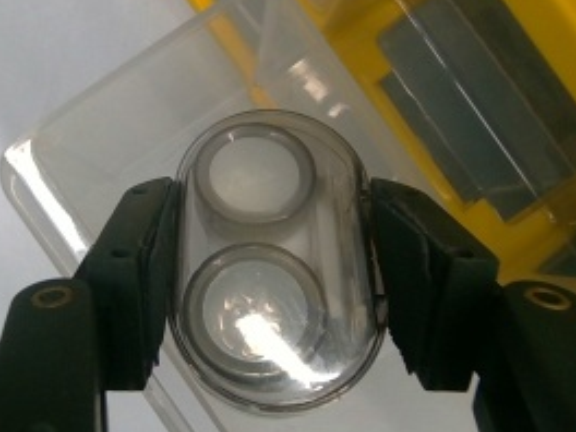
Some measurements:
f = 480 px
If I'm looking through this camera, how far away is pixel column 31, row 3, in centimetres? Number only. 28.1
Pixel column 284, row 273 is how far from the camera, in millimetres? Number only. 77
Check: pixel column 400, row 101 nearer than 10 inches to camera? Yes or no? Yes
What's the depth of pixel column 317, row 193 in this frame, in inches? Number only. 3.4
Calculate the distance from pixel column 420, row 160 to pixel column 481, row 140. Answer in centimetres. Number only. 2.6
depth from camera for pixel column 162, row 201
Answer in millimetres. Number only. 86
